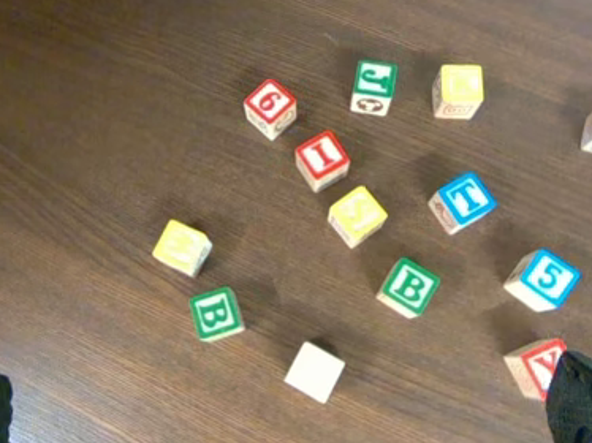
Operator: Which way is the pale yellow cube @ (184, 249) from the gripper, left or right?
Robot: left
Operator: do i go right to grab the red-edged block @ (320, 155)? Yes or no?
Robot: yes
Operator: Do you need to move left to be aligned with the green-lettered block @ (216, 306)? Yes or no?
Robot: yes
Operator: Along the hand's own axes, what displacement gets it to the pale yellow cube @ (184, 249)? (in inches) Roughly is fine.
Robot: left 2 / down 5 / forward 10
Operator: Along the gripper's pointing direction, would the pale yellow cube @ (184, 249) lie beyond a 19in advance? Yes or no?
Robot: no
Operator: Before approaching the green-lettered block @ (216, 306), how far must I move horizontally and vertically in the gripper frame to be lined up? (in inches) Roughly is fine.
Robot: left 1 / down 6
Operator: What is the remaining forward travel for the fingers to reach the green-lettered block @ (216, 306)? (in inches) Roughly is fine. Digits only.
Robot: 9
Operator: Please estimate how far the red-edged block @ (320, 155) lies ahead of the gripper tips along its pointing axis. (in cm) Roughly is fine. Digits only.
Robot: 29
